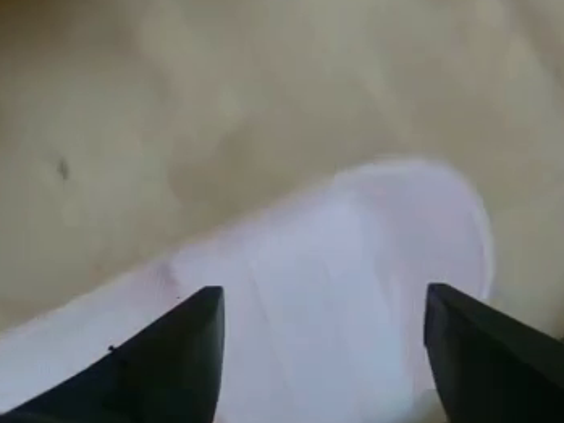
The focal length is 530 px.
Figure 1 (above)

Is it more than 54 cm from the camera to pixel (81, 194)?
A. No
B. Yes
A
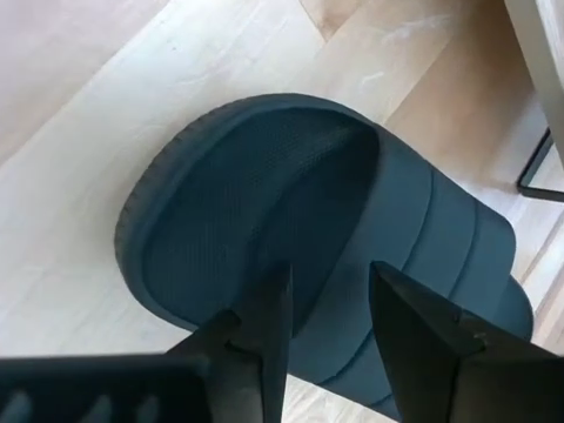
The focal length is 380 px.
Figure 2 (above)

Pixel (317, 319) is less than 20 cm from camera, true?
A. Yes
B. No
A
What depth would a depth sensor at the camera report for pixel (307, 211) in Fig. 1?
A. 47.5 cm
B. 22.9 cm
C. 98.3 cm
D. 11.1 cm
B
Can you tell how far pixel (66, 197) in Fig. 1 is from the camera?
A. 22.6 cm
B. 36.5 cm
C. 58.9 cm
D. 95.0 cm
A
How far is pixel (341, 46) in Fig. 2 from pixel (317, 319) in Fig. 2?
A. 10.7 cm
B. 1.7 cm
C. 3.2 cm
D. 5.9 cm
A
